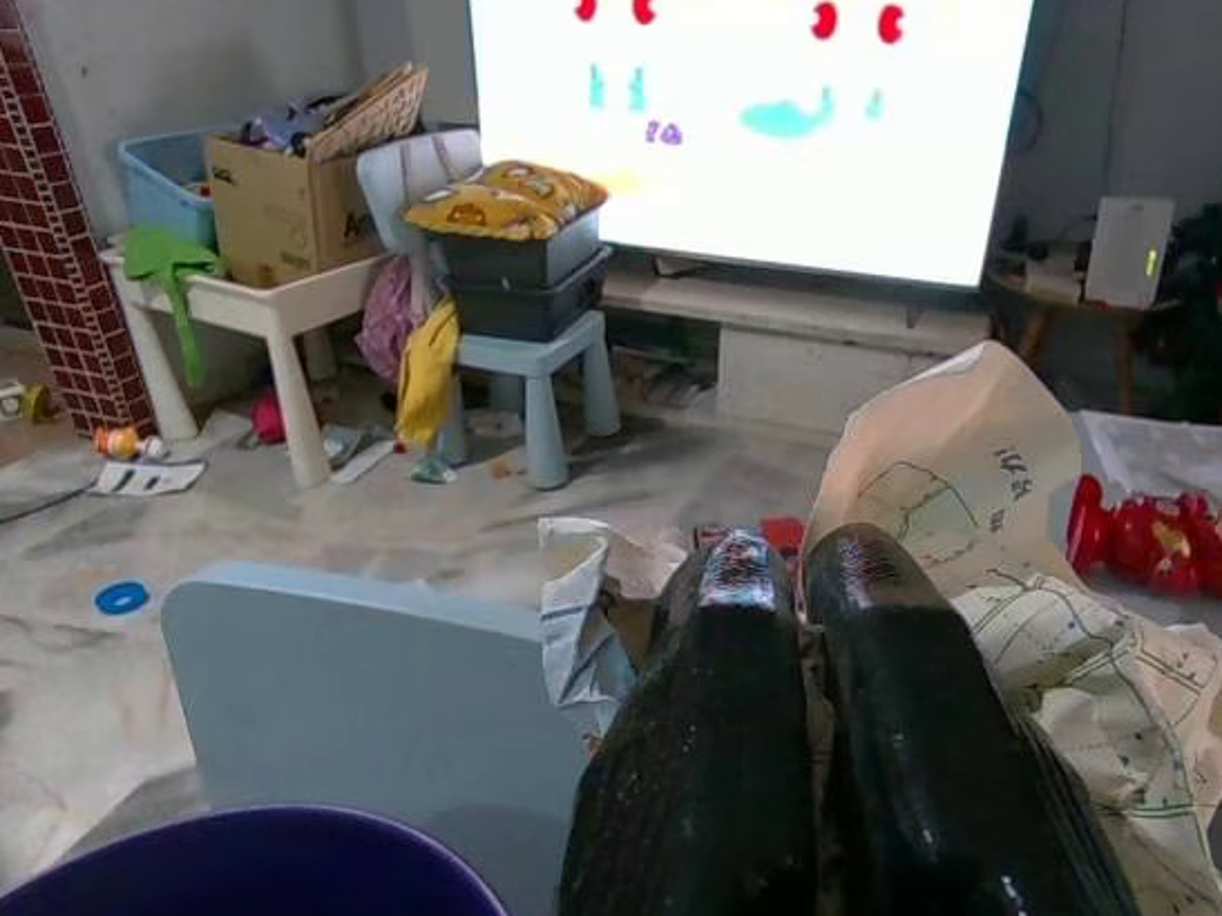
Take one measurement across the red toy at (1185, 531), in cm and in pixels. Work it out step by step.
True size ≈ 8.9 cm
Edges: (1182, 592), (1188, 494)
Apparent size = √((1188 − 1182)² + (592 − 494)²) = 98 px
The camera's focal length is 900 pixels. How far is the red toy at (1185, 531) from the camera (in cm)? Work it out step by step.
Depth = focal length × true size / apparent size = 900 × 8.9 / 98 = 81.7 cm
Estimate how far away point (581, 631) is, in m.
0.10
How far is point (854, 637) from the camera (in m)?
0.07
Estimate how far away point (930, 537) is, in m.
0.12
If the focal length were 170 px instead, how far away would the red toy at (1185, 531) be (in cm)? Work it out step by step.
Depth = focal length × true size / apparent size = 170 × 8.9 / 98 = 15.4 cm
